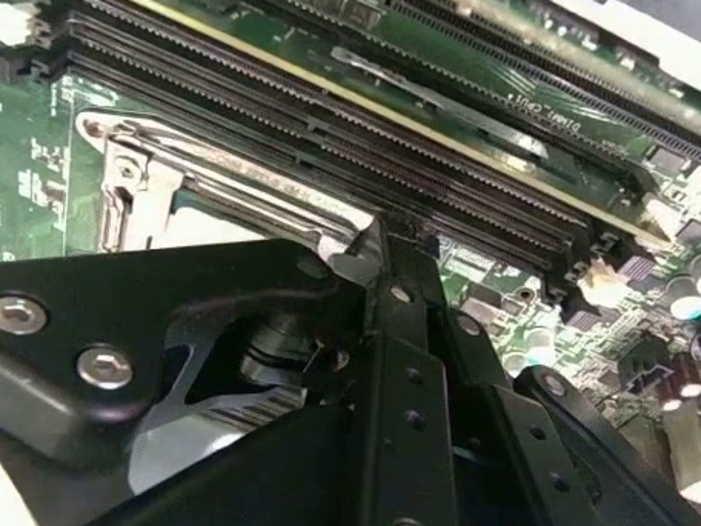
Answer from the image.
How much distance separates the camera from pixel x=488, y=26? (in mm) 118 millimeters.
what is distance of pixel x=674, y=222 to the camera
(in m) 0.128 meters from the camera.
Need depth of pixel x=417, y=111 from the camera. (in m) Depth: 0.122 meters.
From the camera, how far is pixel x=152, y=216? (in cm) Pixel x=152, y=216 sits about 17.0 centimeters away.
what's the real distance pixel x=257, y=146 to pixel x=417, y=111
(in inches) roughly 1.9 inches
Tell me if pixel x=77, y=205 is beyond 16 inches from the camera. No
